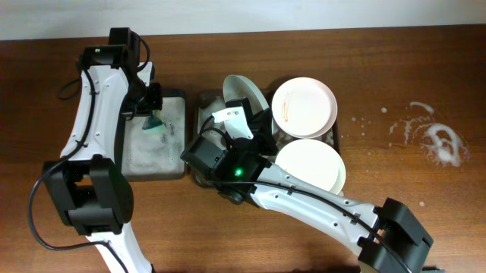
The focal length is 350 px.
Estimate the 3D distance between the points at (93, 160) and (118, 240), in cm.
15.4
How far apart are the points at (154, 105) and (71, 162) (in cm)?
29.8
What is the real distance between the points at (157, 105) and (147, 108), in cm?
2.2
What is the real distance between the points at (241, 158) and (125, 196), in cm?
18.9
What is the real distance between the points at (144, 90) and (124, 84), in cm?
13.6
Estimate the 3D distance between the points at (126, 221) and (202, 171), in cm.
15.0
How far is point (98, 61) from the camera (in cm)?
58.4
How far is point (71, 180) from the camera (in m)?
0.527
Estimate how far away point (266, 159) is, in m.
0.545
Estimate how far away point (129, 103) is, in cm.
72.8
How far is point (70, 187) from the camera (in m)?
0.524
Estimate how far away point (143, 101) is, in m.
0.741
